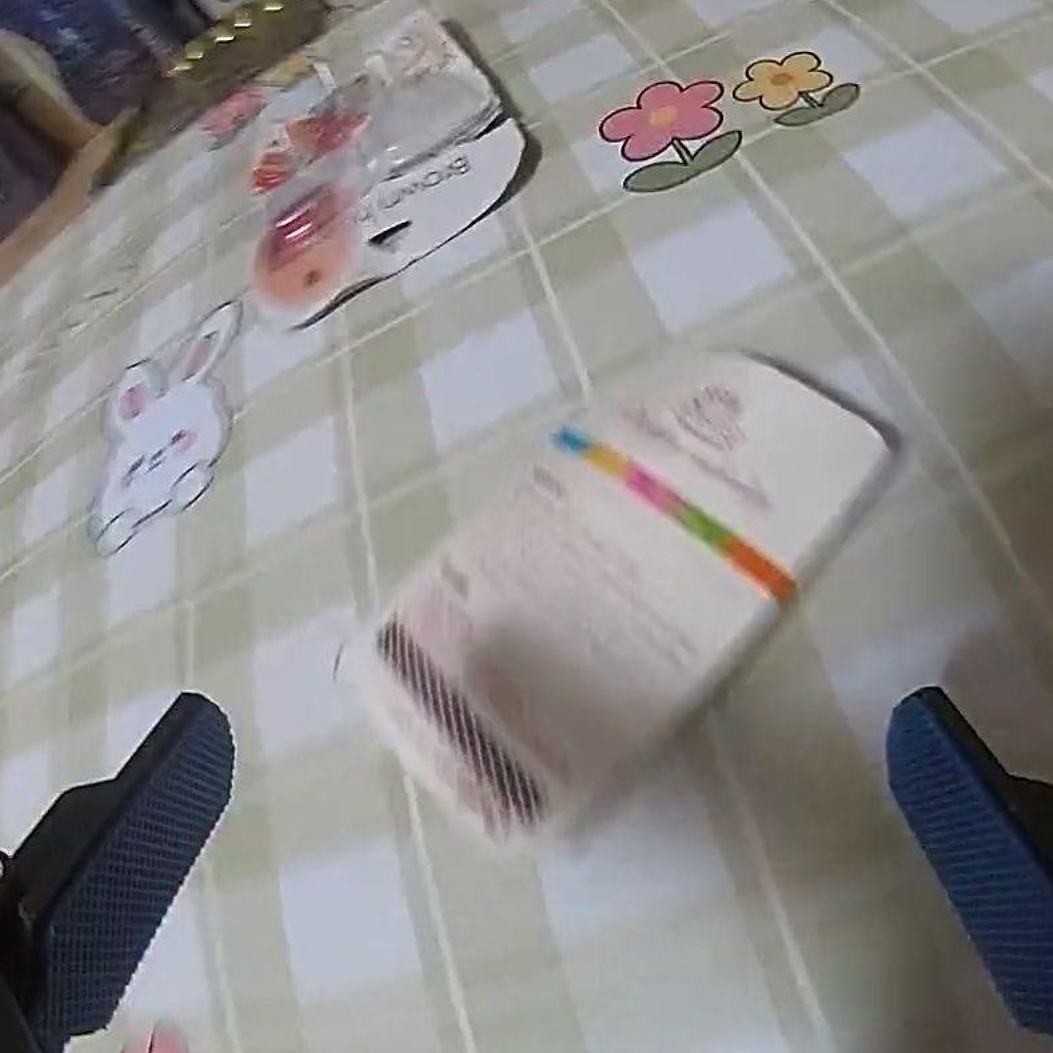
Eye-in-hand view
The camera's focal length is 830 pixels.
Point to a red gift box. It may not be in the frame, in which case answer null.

null

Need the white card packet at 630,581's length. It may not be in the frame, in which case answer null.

11.3 centimetres

